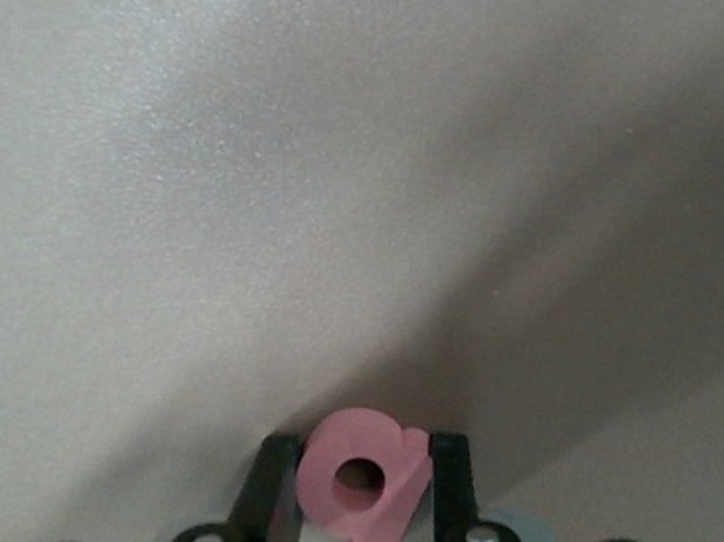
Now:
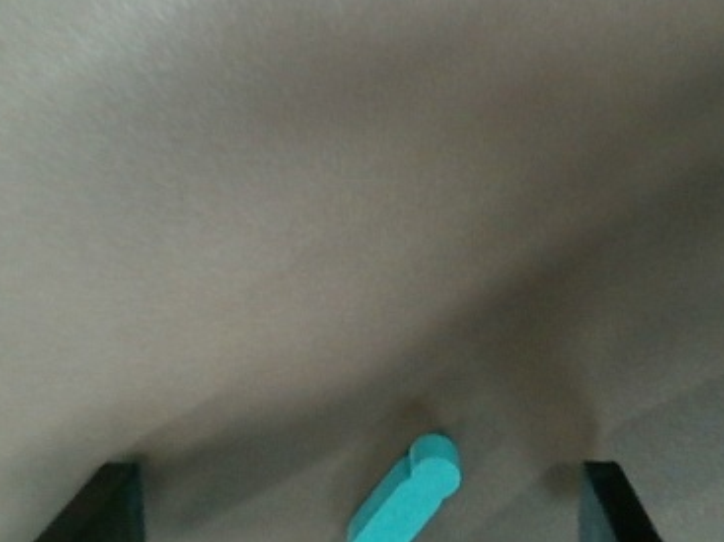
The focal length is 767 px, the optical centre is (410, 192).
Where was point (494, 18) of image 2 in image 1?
[611, 414]
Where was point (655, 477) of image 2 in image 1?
out of view
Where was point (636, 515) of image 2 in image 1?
on the gripper
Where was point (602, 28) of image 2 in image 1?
[701, 407]
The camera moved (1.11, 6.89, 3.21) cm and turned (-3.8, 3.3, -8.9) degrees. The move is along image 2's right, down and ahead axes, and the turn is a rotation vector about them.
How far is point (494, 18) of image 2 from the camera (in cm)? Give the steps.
In image 1: (611, 414)
Lens distortion: small
Corrected for the turn = (611, 414) rotated by (3.8, -3.3, 8.9) degrees = (530, 382)
Parallax in y = 382 − 18 = 364 px
Pixels from centre = 382 − 192 = 190 px
Depth = (focal length × move down − pixels from centre × move ahead) / parallax = (767 × 6.89 − 190 × 3.21) / 364 = (5284.63 − 609.9) / 364 = 4674.73 / 364 = 12.8 cm
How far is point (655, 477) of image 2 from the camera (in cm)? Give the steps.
In image 1: out of view, so can't triangulate
Depth by eye ≈ 15.0 cm
